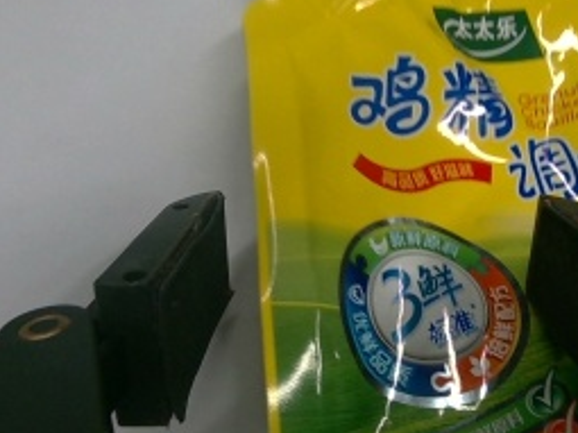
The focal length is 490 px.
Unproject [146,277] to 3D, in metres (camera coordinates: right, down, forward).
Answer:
(-0.019, 0.008, 0.068)

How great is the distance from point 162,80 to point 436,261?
0.277 feet

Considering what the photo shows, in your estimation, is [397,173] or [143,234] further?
[397,173]

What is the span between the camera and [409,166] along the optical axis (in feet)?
0.392

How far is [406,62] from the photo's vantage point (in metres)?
0.128

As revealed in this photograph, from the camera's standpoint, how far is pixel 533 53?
14.0cm

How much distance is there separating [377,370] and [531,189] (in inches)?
2.59

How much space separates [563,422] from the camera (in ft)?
0.269

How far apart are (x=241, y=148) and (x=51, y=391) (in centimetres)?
8.1

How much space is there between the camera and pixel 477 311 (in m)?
0.102

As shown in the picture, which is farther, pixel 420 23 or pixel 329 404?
pixel 420 23

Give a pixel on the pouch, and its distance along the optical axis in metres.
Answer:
(486, 155), 0.125 metres

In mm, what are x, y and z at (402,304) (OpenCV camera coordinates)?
(24, 19, 104)

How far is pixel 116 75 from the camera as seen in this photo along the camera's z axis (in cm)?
13.2

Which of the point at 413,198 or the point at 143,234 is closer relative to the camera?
the point at 143,234

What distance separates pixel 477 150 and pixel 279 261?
0.063 metres

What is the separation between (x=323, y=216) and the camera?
106 mm

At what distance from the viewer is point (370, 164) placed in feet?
0.381
